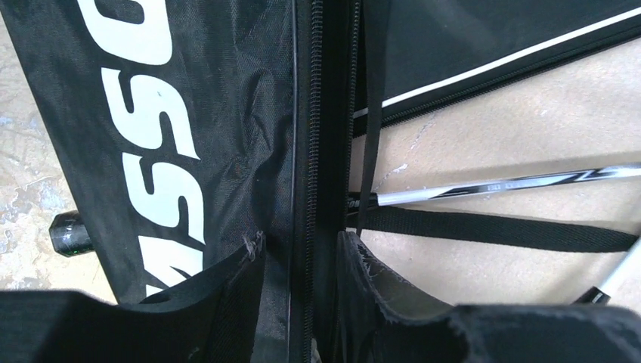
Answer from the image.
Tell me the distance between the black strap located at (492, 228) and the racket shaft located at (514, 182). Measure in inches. I get 1.3 in.
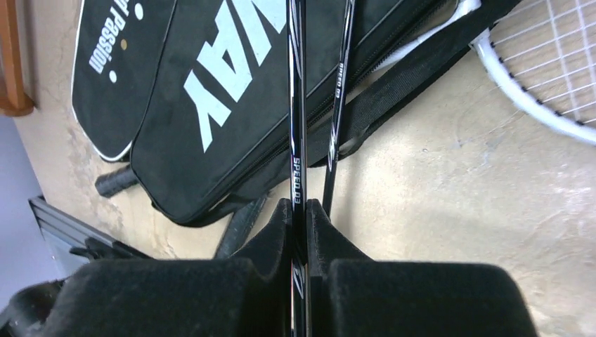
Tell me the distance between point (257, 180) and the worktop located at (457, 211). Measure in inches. I get 5.6 in.
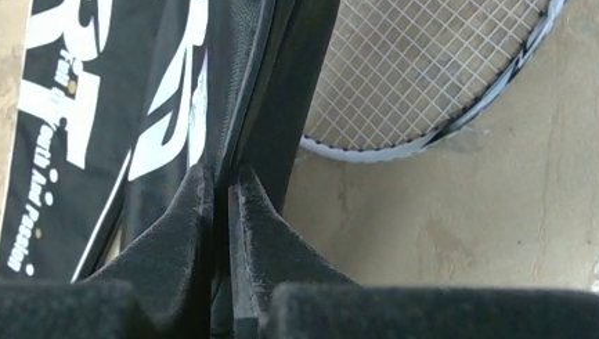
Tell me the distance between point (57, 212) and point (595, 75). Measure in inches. I get 17.1 in.
